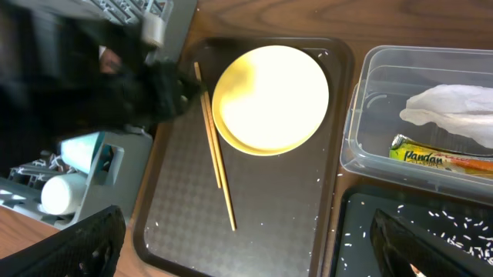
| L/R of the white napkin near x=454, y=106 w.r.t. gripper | right |
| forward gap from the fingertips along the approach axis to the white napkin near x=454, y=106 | 21.6 cm |
